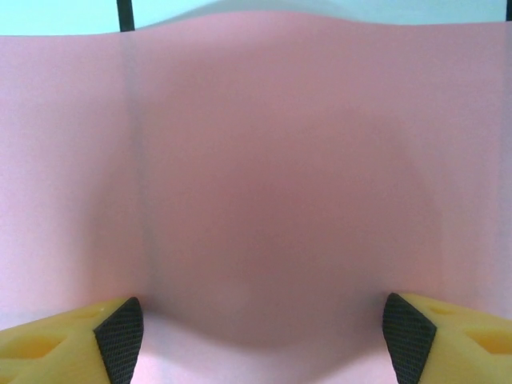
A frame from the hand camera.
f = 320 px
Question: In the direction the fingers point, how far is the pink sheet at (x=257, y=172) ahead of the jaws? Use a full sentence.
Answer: Along where the gripper points, the separation between its tips and the pink sheet at (x=257, y=172) is 13mm.

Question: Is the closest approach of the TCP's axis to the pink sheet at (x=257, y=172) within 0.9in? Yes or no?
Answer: No.

